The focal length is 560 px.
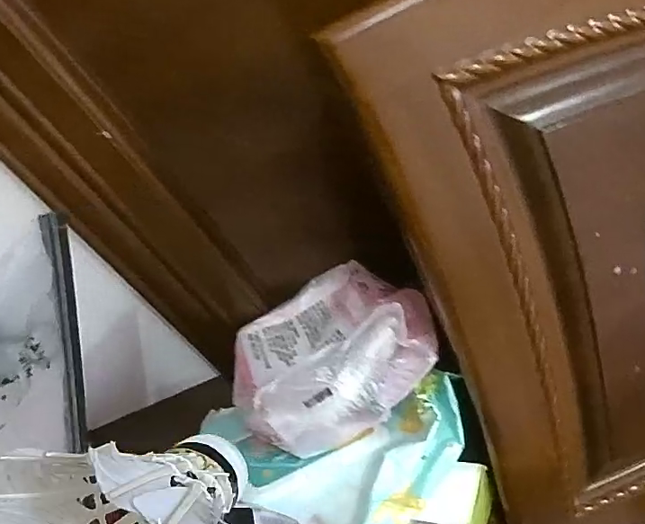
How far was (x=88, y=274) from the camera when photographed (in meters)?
0.39

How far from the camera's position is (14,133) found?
26.1 centimetres

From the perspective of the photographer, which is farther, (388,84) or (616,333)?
(616,333)

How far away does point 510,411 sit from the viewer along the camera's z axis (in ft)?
0.89

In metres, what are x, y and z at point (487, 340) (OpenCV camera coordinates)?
(0.080, 0.035, 0.256)

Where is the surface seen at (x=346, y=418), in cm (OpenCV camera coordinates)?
(1.3, 7.9, 27.5)

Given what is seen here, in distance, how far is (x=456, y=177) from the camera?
231 mm

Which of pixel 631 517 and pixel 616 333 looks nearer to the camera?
pixel 616 333

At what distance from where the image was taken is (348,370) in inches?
10.81

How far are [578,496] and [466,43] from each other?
0.26 m

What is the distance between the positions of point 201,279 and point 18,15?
20.8 cm

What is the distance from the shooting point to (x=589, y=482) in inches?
11.63

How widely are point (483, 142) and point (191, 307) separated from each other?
0.766ft

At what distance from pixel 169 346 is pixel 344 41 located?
12.72 inches

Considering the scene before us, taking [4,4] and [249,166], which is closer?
[4,4]

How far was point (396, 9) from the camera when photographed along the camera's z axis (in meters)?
0.21

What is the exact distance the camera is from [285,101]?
1.003 ft
